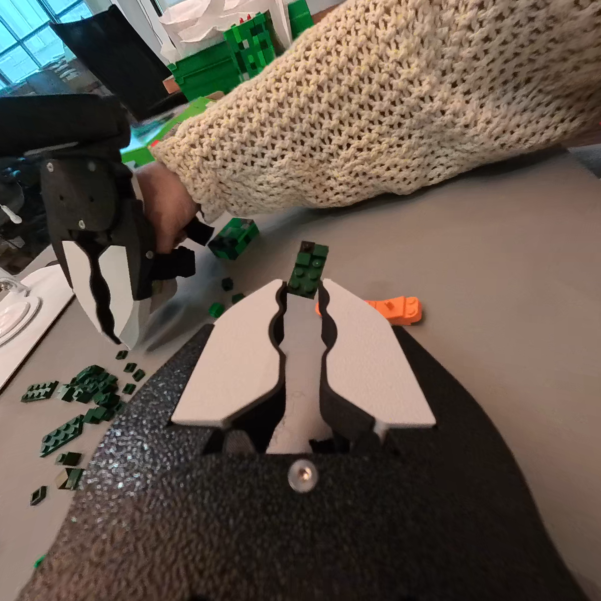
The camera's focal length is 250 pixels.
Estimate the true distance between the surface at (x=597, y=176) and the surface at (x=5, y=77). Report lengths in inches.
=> ~245.4 inches.
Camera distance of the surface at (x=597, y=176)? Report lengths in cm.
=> ~20.2 centimetres.
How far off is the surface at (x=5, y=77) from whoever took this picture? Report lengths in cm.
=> ~350.9 centimetres.
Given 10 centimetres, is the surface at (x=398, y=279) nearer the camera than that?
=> Nope.
